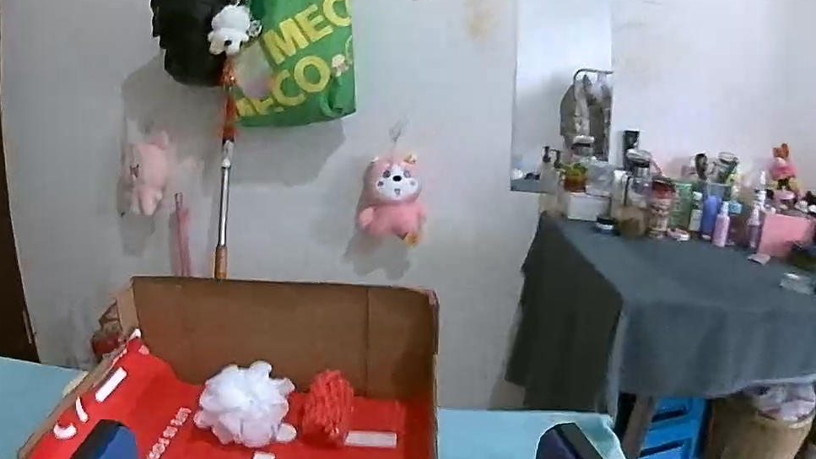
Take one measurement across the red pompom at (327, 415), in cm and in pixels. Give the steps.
Actual size ≈ 7.3 cm
Opposite edges: (321, 441), (338, 372)
Size in pixels = √((338 − 321)² + (441 − 372)²) = 71 px
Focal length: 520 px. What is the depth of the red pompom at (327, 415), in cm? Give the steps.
Depth = focal length × actual size / size in pixels = 520 × 7.3 / 71 = 53.5 cm
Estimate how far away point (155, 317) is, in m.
0.597
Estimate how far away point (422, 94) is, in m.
1.362
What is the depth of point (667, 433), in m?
1.099
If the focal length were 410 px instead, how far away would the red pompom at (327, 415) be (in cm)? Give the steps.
Depth = focal length × actual size / size in pixels = 410 × 7.3 / 71 = 42.2 cm
